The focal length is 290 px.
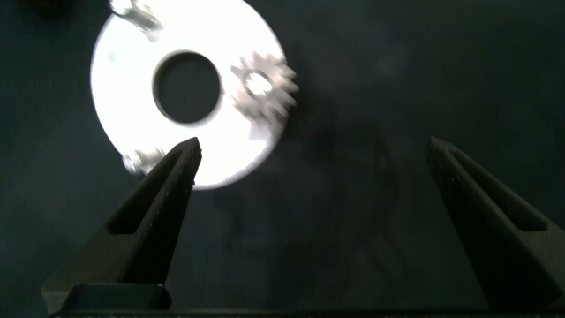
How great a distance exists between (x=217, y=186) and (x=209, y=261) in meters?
0.06

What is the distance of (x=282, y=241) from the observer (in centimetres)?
21.3

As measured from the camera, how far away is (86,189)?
0.709 ft

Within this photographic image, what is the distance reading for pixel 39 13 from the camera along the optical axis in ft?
0.65

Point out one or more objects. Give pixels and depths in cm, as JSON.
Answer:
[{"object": "disc", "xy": [234, 146], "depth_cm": 19.9}]

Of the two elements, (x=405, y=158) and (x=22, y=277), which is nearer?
(x=405, y=158)

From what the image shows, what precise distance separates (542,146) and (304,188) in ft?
0.54

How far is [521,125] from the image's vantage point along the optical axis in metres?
0.19

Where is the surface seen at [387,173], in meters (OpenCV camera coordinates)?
(0.071, 0.010, 0.201)

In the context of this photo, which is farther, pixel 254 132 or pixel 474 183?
pixel 254 132

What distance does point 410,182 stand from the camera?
0.658ft

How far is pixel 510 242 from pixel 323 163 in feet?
0.44

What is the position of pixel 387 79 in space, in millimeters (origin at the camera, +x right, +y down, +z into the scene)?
(68, -53, 190)

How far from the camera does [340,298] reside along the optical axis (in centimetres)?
21.8

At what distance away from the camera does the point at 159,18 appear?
188 millimetres

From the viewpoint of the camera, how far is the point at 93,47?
199mm

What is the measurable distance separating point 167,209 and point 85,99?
0.552 ft

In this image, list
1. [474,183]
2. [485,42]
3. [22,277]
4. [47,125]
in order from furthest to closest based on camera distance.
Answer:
1. [22,277]
2. [47,125]
3. [485,42]
4. [474,183]
